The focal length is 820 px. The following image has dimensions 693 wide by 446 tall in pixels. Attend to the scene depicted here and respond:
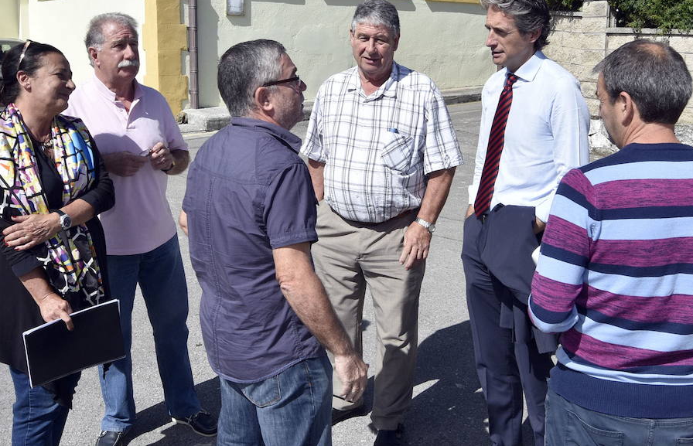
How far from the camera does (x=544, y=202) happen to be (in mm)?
3046

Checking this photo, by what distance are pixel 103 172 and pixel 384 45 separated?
1.25 metres

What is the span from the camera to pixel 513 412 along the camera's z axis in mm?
3326

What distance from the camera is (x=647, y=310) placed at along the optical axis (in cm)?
200

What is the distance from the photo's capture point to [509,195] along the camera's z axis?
3115 millimetres

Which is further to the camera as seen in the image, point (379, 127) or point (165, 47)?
point (165, 47)

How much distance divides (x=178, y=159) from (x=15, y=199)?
1070 mm

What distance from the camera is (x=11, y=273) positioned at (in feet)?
9.10

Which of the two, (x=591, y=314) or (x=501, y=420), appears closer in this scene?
(x=591, y=314)

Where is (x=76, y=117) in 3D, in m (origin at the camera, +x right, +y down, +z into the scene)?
(-1.10, -0.43, 3.37)

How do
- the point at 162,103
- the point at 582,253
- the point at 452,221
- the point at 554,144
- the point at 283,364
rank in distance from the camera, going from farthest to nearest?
the point at 452,221
the point at 162,103
the point at 554,144
the point at 283,364
the point at 582,253

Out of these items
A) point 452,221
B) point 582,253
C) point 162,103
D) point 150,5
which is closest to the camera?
point 582,253

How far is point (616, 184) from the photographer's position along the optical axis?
1.96 meters

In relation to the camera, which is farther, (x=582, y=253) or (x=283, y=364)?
(x=283, y=364)

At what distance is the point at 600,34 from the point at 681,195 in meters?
9.72

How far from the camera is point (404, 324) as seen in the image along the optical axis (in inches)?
143

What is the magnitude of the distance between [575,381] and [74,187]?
1.84 metres

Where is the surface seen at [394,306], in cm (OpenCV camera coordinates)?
(21, 37, 359)

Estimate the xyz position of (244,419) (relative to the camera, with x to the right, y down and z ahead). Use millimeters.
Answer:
(-308, 596, 2499)

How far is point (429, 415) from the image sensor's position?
3.96 m

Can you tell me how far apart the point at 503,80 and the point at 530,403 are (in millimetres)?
1289

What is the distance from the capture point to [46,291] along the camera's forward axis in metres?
2.77

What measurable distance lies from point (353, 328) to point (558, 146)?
1.33 metres
